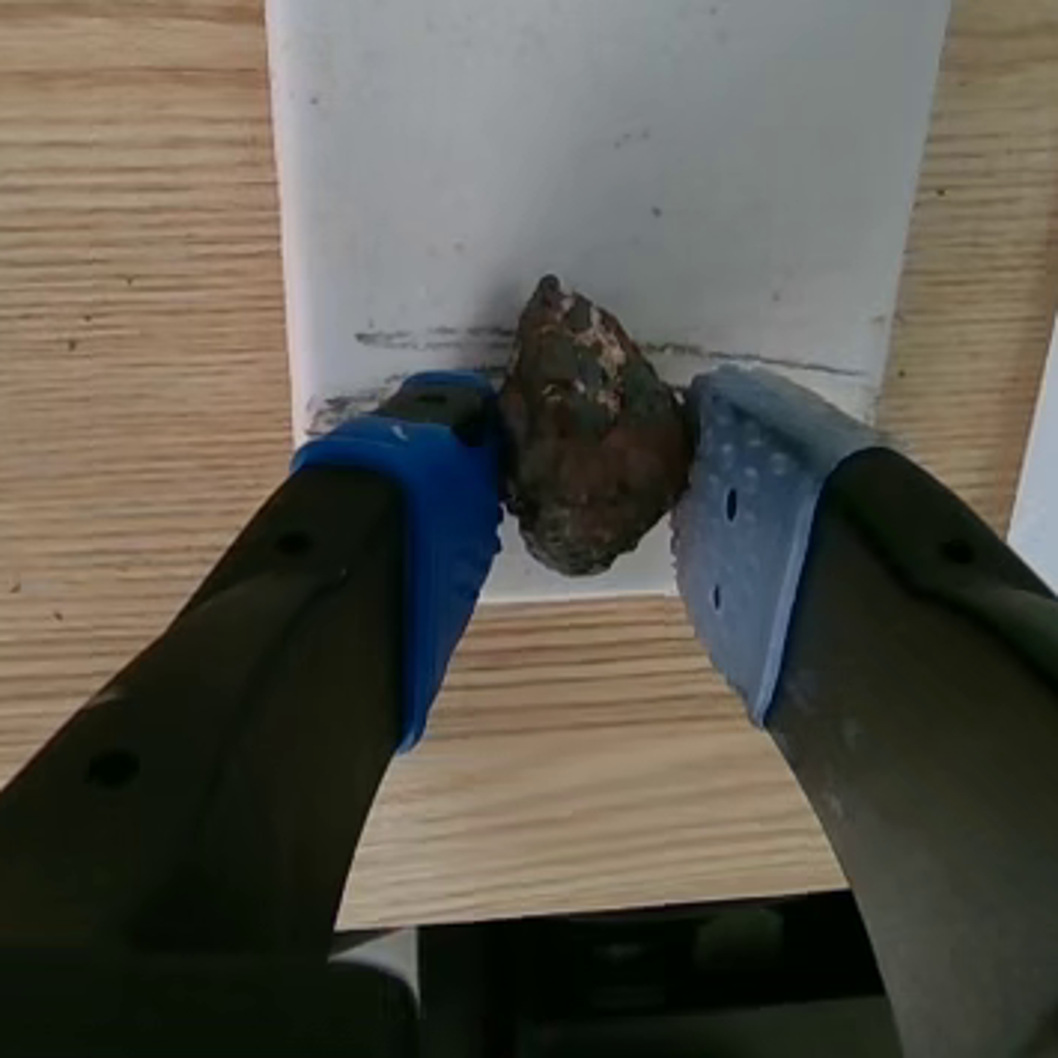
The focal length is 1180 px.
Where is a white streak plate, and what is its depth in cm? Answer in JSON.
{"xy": [624, 73], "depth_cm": 10.0}
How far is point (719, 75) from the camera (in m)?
0.10
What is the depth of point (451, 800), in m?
0.16
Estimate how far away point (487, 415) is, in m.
0.12
